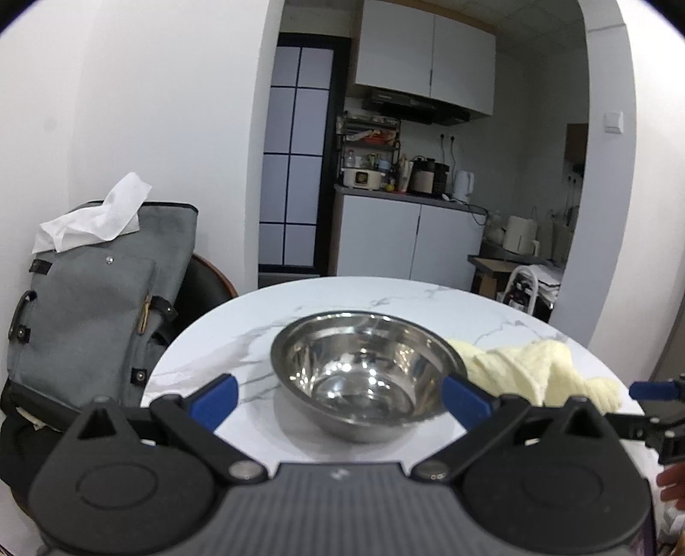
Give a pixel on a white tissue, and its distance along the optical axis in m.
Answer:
(94, 218), 0.426 m

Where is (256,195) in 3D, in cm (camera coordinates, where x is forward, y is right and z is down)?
(76.1, -21.0, -27.9)

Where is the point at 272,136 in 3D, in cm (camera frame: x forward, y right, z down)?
(203.8, -48.3, -122.4)

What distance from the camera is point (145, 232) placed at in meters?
0.485

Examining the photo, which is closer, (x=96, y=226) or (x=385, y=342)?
(x=385, y=342)

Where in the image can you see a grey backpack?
(99,300)

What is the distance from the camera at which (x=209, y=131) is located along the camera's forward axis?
52.8 cm

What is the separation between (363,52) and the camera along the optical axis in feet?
4.900

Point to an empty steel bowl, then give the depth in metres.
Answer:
(368, 372), 0.286 metres

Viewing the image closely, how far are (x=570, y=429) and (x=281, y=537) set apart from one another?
0.280ft

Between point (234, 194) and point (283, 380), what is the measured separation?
511 mm

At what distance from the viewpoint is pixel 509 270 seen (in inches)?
55.11

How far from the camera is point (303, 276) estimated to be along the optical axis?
8.058 ft

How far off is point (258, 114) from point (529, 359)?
701mm

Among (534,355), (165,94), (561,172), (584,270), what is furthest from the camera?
(561,172)

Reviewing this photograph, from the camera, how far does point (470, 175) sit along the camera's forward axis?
6.362ft

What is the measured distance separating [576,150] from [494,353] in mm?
2355

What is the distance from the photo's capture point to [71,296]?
372 mm

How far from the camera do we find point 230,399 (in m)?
0.122

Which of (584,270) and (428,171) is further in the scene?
(428,171)

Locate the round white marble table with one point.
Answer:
(257, 338)
